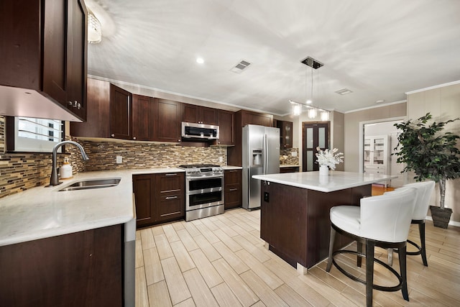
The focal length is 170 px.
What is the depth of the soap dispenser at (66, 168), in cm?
185.6
